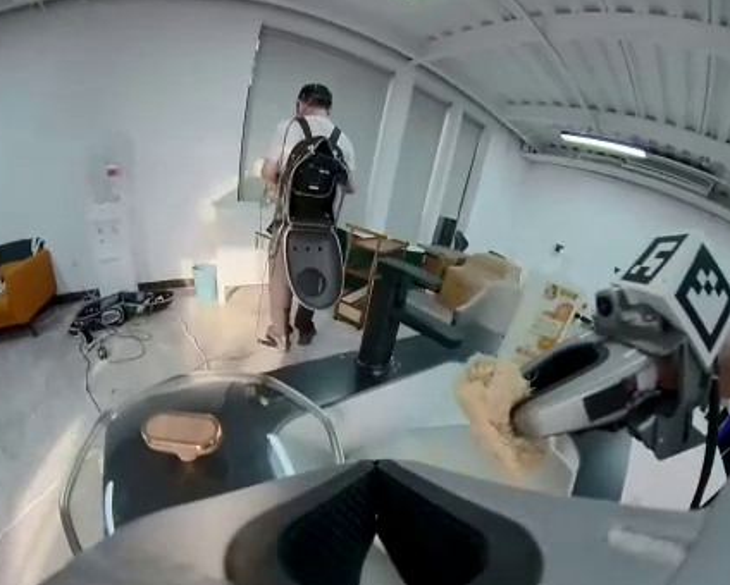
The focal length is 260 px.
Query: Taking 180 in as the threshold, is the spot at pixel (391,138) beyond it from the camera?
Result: no
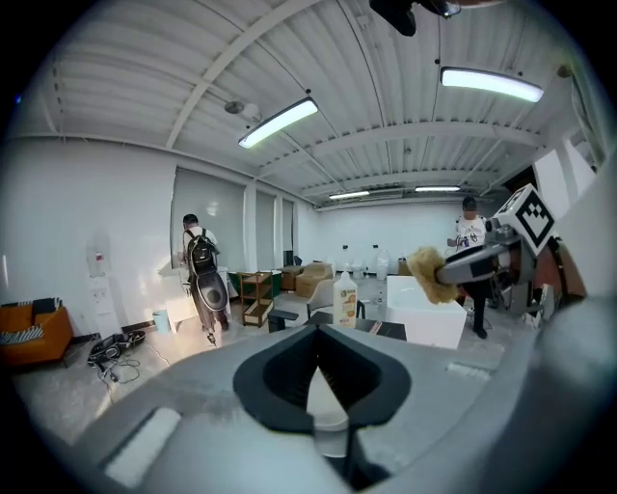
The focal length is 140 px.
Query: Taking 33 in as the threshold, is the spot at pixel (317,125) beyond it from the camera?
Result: yes
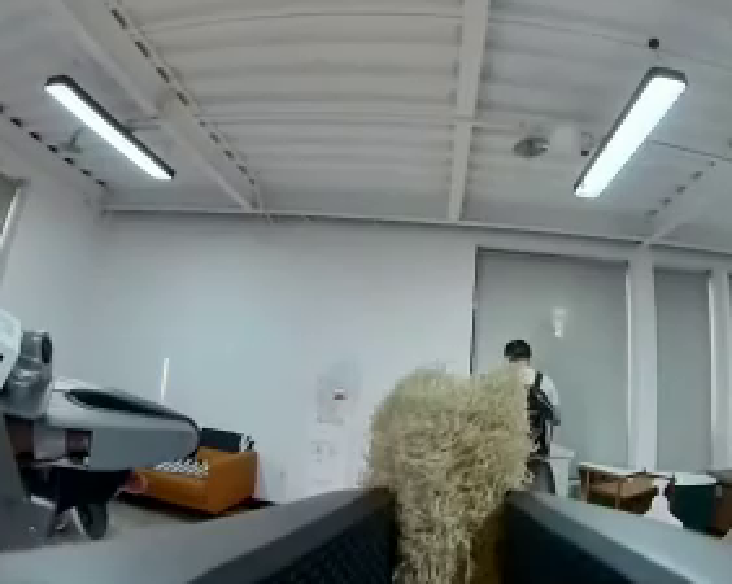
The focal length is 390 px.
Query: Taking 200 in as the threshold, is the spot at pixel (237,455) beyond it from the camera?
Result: no
